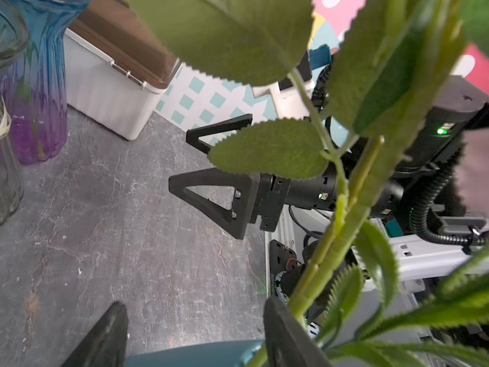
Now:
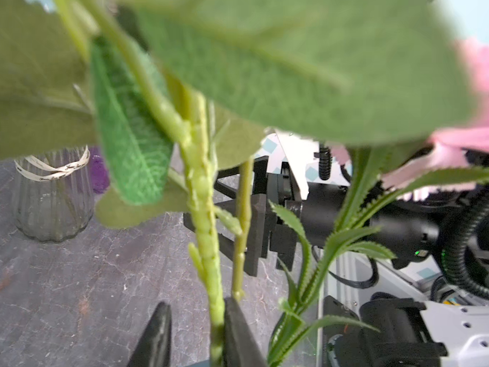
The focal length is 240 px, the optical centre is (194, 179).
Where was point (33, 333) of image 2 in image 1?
out of view
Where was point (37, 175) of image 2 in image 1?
out of view
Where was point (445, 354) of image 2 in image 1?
[368, 277]
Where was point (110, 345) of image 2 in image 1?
[73, 337]
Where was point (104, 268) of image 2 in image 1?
[50, 254]
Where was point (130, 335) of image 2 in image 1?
[94, 320]
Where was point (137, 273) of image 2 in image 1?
[92, 253]
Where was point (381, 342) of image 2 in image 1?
hidden
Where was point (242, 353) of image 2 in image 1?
on the gripper
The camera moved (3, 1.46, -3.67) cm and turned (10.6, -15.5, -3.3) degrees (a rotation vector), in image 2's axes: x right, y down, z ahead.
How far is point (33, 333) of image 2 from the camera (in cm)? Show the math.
In image 1: out of view, so can't triangulate
Depth ≈ 27.4 cm
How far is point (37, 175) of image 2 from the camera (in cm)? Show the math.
In image 1: out of view, so can't triangulate
Depth ≈ 26.4 cm
